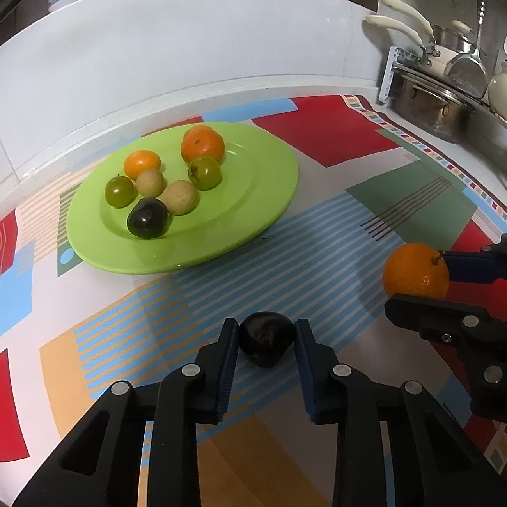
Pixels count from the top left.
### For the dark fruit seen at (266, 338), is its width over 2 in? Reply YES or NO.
NO.

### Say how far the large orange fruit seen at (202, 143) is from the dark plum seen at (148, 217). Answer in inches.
3.5 in.

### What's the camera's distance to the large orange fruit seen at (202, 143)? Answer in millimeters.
188 mm.

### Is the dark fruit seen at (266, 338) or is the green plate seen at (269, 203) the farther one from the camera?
The green plate.

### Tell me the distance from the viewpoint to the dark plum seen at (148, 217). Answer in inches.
5.8 in.

